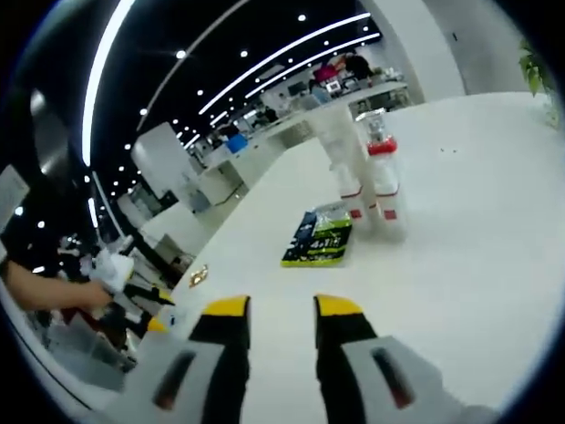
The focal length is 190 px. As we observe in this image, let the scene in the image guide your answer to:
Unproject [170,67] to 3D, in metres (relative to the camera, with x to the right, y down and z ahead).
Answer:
(-1.879, -2.426, 2.098)

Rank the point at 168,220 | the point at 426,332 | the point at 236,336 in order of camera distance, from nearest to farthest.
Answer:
the point at 236,336, the point at 426,332, the point at 168,220

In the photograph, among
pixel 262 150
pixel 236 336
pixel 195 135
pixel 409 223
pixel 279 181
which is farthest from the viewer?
pixel 195 135

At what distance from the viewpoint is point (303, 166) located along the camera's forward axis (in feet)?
2.226

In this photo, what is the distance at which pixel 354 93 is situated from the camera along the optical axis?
2.417m

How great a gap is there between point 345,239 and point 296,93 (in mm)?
5893

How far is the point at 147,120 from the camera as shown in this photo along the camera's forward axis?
128.17 inches

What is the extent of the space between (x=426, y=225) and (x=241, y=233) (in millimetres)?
427

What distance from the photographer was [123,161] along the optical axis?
3623 millimetres

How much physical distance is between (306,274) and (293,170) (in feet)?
1.623

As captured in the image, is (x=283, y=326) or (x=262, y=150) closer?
(x=283, y=326)

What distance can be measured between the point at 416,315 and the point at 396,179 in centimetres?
15.1

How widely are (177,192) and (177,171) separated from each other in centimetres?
50.5

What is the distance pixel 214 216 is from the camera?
331.5cm

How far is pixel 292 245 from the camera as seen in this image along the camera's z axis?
1.128 feet

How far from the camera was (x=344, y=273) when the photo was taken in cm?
23.9

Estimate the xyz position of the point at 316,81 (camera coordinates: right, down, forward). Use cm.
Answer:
(84.7, -323.9, 388.9)

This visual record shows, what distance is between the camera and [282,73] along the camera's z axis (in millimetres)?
4802

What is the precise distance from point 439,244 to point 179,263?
7.439 feet

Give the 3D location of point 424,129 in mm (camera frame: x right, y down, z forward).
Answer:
(440, -258, 430)

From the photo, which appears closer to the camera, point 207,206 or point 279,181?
point 279,181

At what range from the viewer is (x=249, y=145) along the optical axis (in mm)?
2884

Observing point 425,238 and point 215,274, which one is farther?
point 215,274
